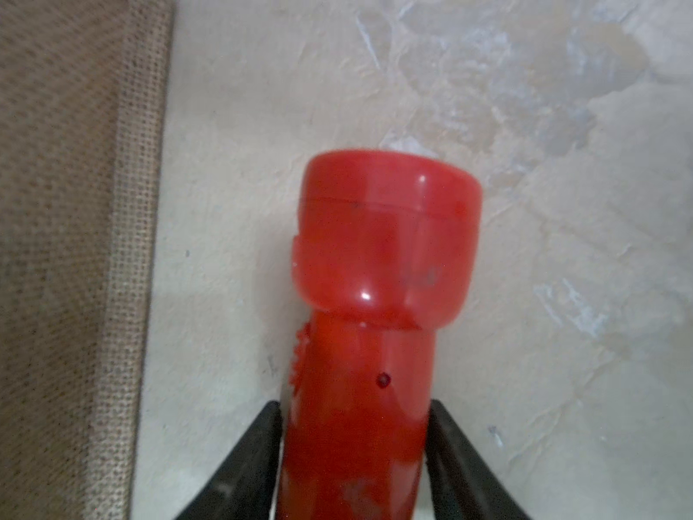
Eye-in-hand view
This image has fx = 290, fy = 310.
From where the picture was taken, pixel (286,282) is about 0.10 metres away.
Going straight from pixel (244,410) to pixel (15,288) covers 0.07 metres.
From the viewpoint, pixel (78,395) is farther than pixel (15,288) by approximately 0.02 metres.
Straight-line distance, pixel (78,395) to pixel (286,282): 0.08 metres.
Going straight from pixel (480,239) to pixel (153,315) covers 0.12 metres.
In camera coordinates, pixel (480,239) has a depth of 0.10 metres.
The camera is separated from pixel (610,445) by 0.09 metres.
